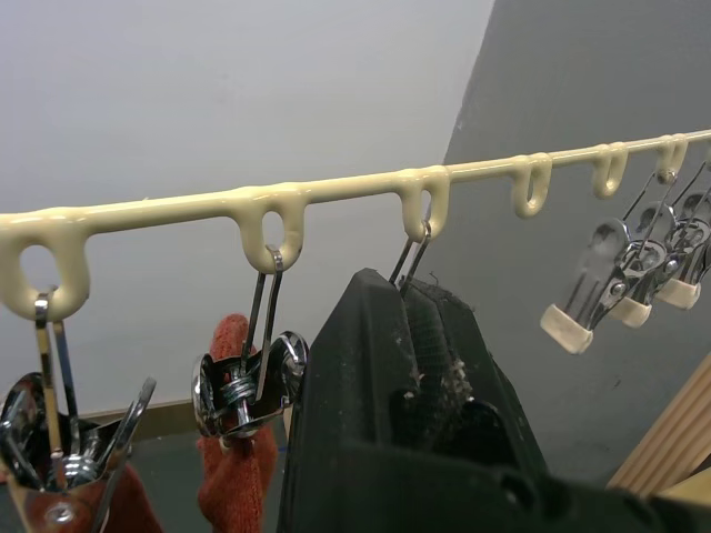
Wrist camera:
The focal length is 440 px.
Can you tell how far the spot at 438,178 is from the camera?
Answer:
about 10.9 cm
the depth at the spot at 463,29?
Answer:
about 75.1 cm
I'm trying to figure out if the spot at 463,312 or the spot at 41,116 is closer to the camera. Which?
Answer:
the spot at 463,312
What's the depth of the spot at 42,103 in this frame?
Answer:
about 57.4 cm
